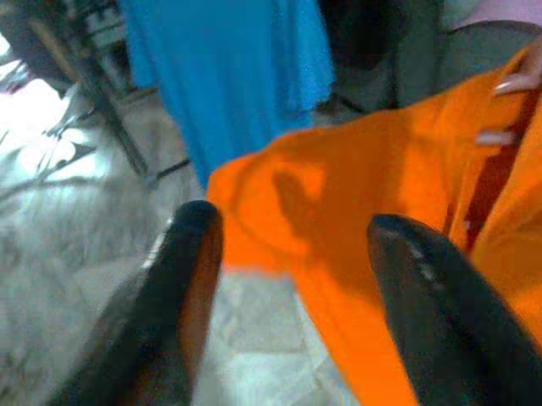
Which is farther away in this picture, point (x=62, y=291) or point (x=432, y=241)? -> point (x=62, y=291)
Which is farther away in this picture, point (x=304, y=359) or point (x=35, y=287)? -> point (x=35, y=287)
Which is farther away in this picture, point (x=434, y=309) or point (x=258, y=101)? -> point (x=258, y=101)
Tell me how far into the scene point (x=60, y=254) sits, measured from the camera. -> 1110 mm
